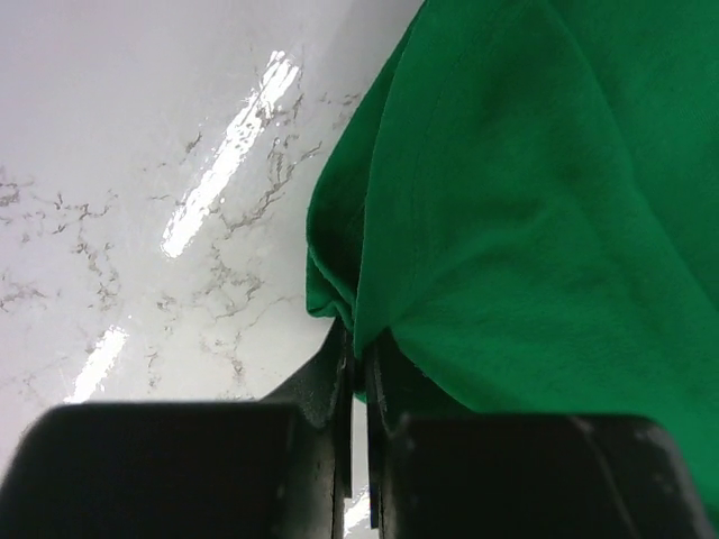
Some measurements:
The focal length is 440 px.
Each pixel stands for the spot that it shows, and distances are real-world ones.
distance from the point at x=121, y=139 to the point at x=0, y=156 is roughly 0.036m
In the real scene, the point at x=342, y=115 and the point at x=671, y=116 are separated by 0.097m, point to point.
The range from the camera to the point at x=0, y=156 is 0.128m.
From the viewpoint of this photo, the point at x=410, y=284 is 0.144m away.
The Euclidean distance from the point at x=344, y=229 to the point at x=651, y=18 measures 0.102m.
